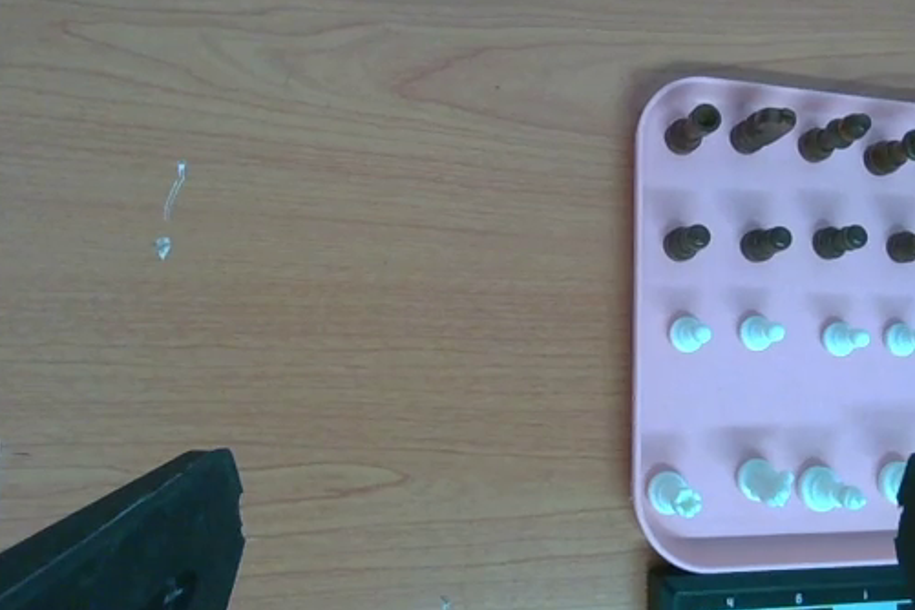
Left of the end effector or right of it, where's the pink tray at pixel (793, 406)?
right
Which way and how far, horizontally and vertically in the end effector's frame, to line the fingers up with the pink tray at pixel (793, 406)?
right 10.4 cm; down 13.9 cm
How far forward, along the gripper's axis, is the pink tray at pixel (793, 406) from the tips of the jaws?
19.7 cm
